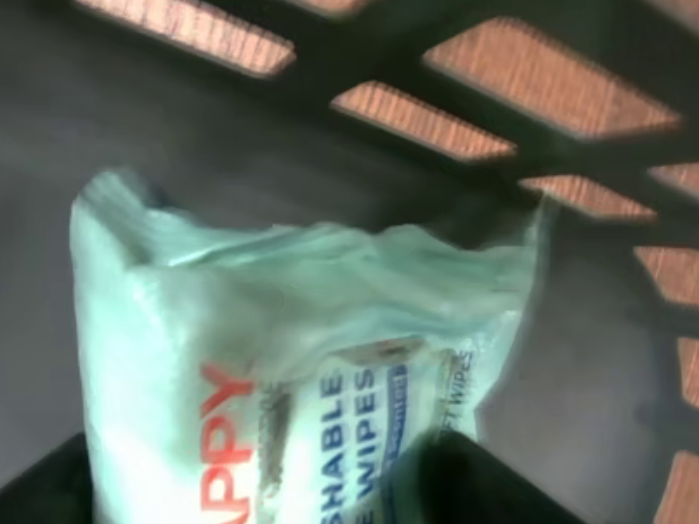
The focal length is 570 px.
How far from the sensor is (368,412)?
0.07m

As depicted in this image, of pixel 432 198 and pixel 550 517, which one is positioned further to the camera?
pixel 432 198

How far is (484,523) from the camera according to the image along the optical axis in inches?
3.01

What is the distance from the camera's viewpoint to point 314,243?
2.75 inches

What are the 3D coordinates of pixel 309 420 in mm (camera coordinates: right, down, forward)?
(-5, 18, 65)

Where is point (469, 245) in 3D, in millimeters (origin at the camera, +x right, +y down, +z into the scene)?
(21, -3, 107)

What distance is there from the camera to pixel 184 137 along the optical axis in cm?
8.8

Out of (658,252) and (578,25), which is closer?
(578,25)

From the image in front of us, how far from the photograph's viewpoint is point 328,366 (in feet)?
0.21

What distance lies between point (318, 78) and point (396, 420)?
0.04 meters

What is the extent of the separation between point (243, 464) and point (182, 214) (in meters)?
0.04

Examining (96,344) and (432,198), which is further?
(432,198)

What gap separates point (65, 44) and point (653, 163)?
80 millimetres

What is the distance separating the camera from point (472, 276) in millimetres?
82

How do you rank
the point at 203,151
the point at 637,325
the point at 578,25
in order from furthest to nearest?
the point at 637,325 > the point at 203,151 > the point at 578,25

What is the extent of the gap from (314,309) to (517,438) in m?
0.08

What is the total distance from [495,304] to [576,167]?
0.02 m

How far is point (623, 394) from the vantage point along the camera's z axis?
12.6cm

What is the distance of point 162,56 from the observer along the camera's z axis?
0.247 feet

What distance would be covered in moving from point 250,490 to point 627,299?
0.09 metres

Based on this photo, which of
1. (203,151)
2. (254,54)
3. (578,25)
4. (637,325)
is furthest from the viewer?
(637,325)

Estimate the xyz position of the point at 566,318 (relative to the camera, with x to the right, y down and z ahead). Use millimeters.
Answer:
(42, 11, 118)

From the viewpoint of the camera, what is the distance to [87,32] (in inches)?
2.86
